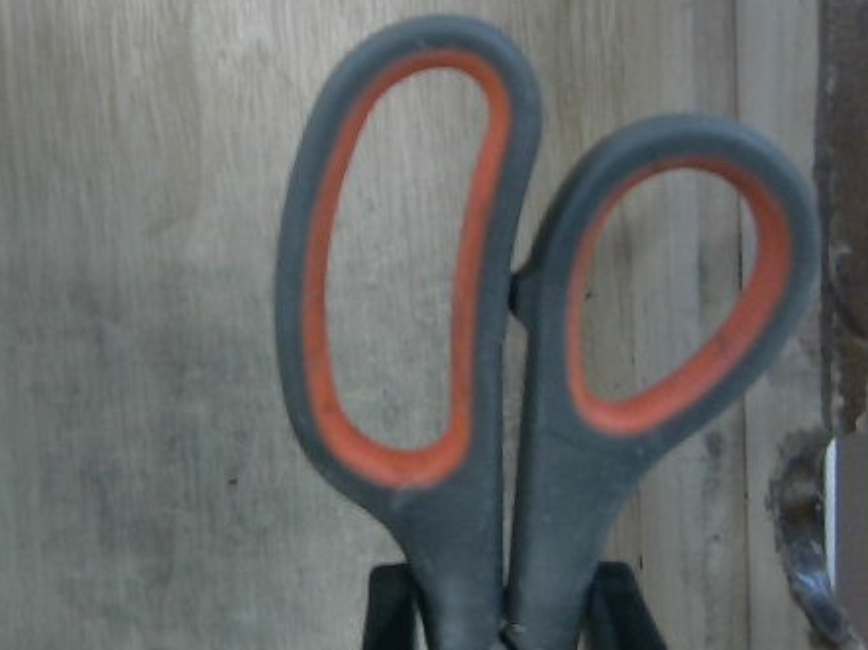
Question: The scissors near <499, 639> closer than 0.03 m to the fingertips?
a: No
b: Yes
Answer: b: Yes

